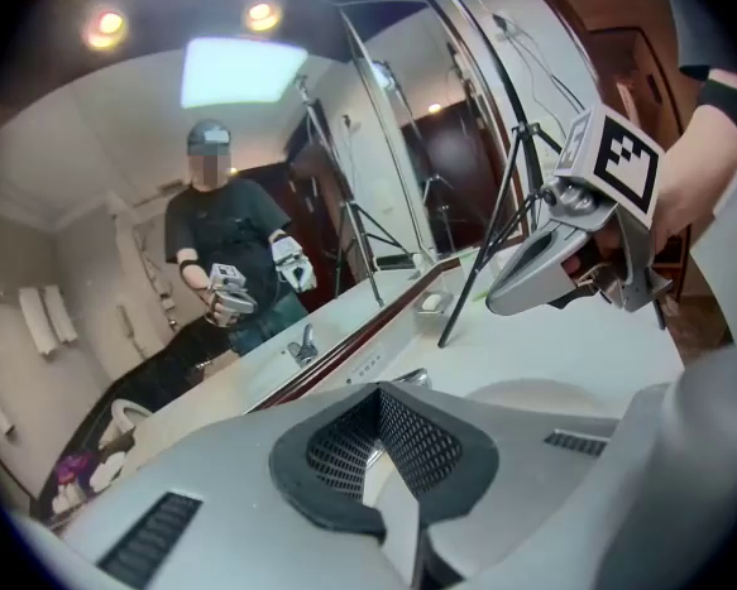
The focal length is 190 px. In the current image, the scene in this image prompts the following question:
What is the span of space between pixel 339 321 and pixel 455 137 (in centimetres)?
89.8

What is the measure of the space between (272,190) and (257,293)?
122.9 cm

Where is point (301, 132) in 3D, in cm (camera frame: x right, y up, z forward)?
(-59.3, 138.9, 127.1)

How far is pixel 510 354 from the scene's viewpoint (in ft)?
1.068

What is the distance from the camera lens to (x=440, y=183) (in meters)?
0.708

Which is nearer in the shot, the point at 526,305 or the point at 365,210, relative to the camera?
the point at 526,305

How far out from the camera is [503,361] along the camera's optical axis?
319 mm

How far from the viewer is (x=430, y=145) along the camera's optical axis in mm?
653

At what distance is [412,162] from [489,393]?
891 millimetres

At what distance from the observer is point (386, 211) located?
0.930 meters

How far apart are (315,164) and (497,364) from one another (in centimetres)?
182.4

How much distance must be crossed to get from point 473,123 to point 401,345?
0.884 metres

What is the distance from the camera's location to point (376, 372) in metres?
0.405

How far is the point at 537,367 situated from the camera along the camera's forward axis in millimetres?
270

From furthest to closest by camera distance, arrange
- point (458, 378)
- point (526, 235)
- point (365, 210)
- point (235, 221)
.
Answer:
point (365, 210)
point (235, 221)
point (526, 235)
point (458, 378)

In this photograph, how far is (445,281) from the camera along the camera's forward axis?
0.577 meters

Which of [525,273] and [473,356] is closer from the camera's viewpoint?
[525,273]

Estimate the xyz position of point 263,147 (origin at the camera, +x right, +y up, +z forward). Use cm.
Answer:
(-95.8, 130.9, 131.2)

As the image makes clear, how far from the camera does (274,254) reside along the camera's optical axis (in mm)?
575

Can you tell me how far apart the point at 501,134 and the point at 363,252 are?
25.33 inches

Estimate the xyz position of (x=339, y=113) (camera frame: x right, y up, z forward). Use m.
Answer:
(-0.178, 1.024, 0.809)

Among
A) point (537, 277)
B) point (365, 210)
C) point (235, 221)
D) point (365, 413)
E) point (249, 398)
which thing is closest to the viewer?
point (365, 413)

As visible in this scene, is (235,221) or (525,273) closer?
(525,273)
